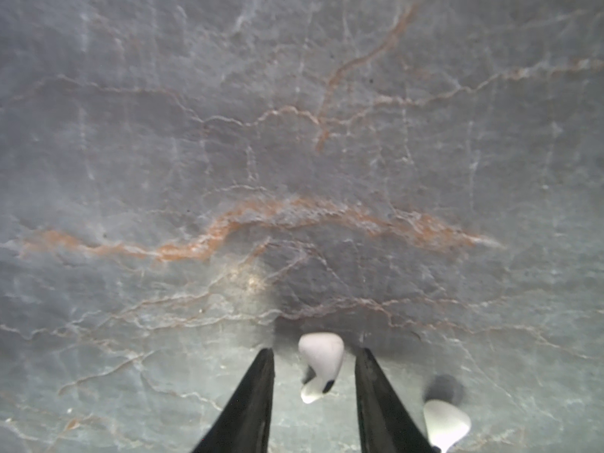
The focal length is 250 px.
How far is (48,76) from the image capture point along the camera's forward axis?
83 mm

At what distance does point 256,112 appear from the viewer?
8.0 cm

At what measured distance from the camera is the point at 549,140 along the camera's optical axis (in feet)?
0.242

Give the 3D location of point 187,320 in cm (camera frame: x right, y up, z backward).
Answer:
(-4.5, -3.5, -10.4)

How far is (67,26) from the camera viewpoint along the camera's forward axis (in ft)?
0.257

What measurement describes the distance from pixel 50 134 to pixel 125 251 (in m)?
0.043

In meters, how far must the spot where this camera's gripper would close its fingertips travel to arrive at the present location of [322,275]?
0.032

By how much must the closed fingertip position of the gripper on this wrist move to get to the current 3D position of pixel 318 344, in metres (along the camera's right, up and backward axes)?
(0.002, 0.006, -0.002)

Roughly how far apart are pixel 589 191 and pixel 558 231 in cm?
1.4

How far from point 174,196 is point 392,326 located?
0.299 feet

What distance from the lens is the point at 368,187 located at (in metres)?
0.083

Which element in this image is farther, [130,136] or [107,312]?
[107,312]

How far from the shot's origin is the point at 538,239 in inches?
3.24

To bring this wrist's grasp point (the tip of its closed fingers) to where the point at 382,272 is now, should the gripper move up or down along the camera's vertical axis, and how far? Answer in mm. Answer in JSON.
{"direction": "up", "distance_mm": 33}

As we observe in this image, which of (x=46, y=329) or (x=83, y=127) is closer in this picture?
(x=83, y=127)

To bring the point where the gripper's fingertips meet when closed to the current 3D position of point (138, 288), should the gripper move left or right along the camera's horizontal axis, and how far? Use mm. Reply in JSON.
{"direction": "left", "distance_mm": 68}

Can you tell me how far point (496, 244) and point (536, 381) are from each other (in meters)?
0.058

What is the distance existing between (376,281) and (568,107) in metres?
0.075

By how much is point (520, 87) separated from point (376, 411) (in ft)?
0.309

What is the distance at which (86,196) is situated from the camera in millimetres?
93

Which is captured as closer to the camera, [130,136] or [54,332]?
[130,136]

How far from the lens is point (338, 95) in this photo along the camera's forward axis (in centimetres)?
7.6

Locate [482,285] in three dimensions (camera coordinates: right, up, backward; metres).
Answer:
(0.064, -0.020, -0.088)

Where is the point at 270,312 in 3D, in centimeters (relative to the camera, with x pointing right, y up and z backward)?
(-1.2, -3.1, -9.9)

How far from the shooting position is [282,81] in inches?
3.02
